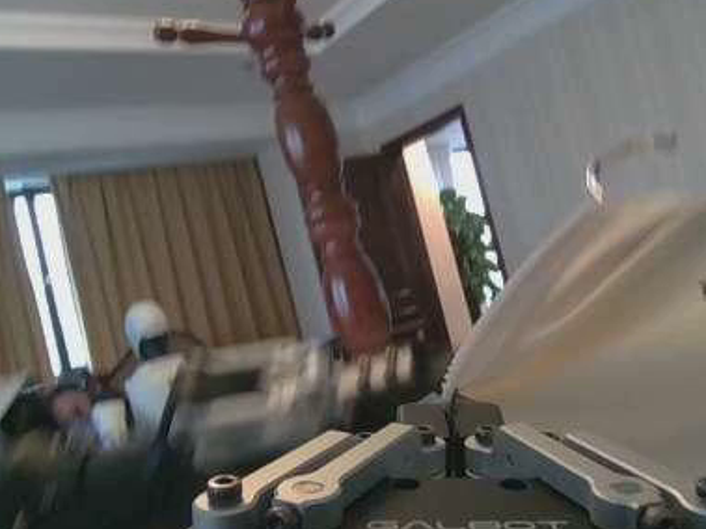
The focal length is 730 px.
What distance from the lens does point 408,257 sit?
5556 millimetres

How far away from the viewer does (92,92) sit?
4289 mm

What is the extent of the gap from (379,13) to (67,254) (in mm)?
2647

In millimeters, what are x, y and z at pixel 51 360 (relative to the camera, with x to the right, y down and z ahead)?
(-1939, 617, 4867)

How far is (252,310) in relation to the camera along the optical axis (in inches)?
220.94

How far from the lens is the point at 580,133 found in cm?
420.8

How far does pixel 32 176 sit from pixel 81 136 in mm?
629

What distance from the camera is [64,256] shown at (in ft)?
16.55

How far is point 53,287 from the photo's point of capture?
4.98 metres

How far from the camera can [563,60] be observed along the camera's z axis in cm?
421.8

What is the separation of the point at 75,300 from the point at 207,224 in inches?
43.15

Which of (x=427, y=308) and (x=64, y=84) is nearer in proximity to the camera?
(x=64, y=84)

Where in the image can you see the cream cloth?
[697,352]

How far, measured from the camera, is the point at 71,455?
0.29 m

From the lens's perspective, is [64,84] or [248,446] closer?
[248,446]

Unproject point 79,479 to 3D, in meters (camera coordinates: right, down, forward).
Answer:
(-0.099, 0.078, 0.274)

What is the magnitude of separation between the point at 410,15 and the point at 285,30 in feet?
11.19
